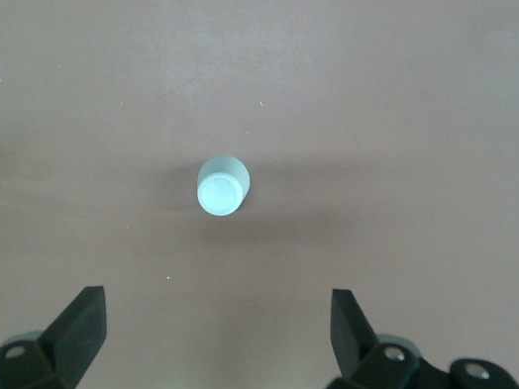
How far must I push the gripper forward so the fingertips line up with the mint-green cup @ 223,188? 31.5 cm along the approach axis.
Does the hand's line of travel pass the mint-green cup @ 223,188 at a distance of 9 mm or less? Nope.
